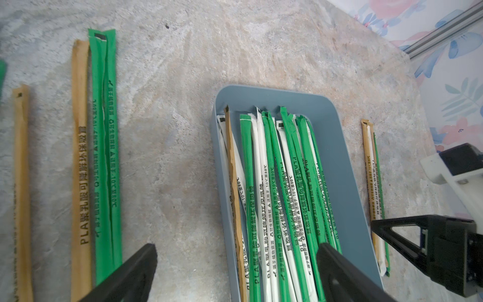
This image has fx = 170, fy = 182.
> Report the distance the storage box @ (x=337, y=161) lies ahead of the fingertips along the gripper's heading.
I'd say 0.142 metres.
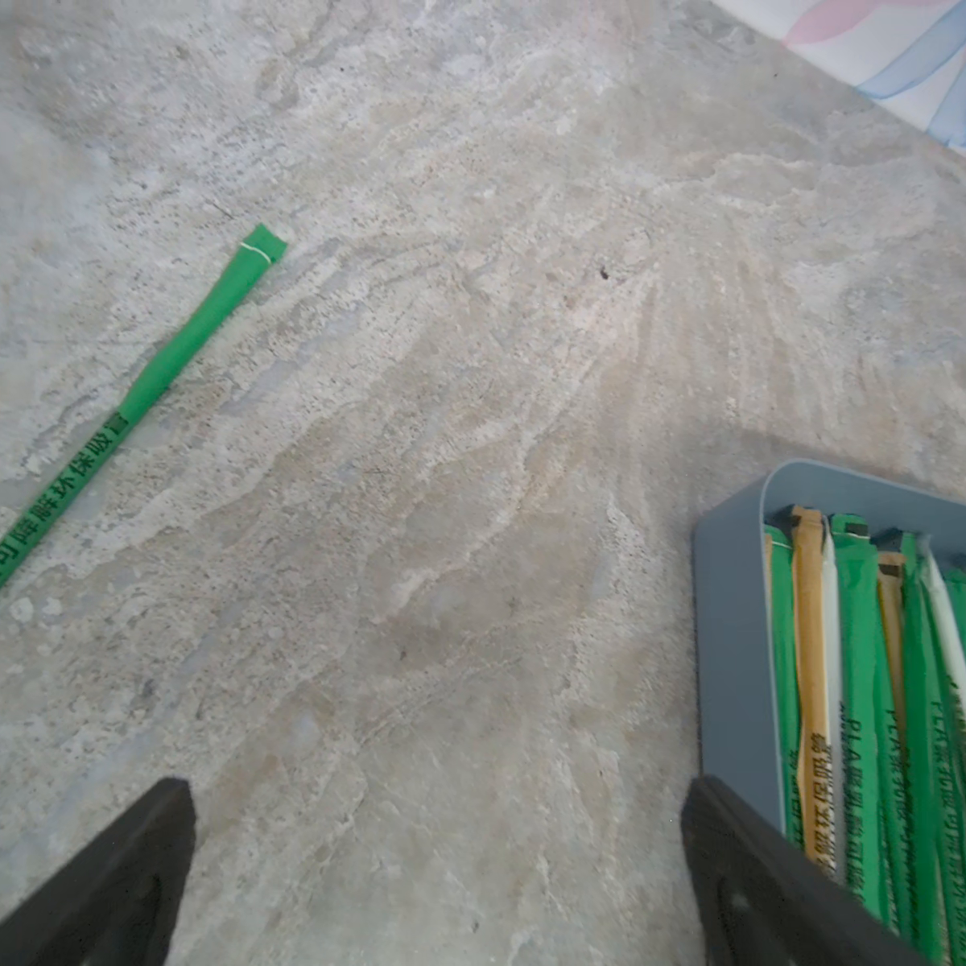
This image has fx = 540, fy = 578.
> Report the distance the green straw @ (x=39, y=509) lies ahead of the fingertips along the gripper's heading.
I'd say 0.074 metres.
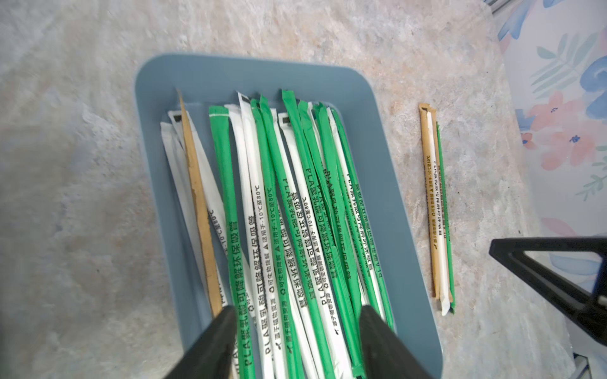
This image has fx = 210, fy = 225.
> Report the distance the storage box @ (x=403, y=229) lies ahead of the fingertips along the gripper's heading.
I'd say 0.090 metres.
